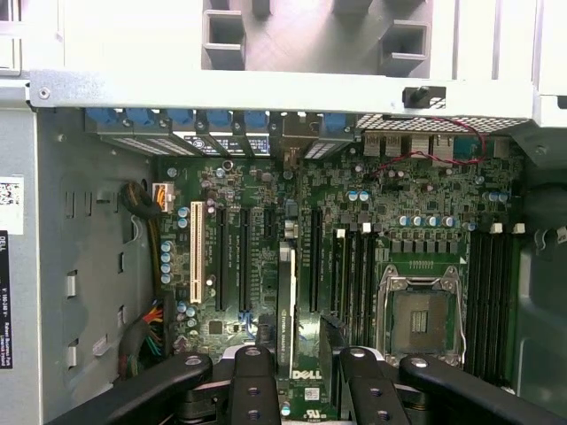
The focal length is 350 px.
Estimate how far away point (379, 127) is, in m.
0.27
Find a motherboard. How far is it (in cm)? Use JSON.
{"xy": [359, 241], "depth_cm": 30.5}
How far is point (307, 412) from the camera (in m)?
0.32
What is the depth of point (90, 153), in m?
0.20
